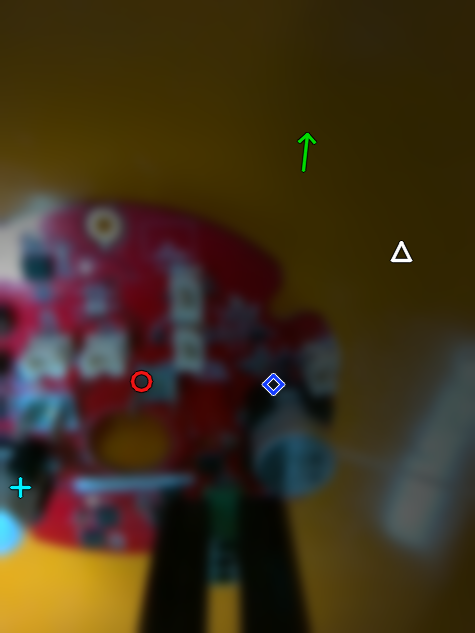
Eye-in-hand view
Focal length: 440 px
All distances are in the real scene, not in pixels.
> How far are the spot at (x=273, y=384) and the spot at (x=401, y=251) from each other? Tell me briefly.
Close to 4.1 centimetres.
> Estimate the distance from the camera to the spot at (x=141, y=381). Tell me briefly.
9.2 centimetres.
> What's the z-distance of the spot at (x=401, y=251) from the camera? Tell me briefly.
Close to 9.8 centimetres.
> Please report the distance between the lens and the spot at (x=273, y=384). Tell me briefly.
Roughly 9.6 centimetres.
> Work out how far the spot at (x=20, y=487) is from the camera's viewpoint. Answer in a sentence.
I'd say 9.0 centimetres.
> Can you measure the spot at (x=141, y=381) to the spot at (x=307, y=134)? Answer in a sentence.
It's about 6.1 centimetres.
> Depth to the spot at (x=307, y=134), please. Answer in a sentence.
The spot at (x=307, y=134) sits about 9.0 centimetres away.
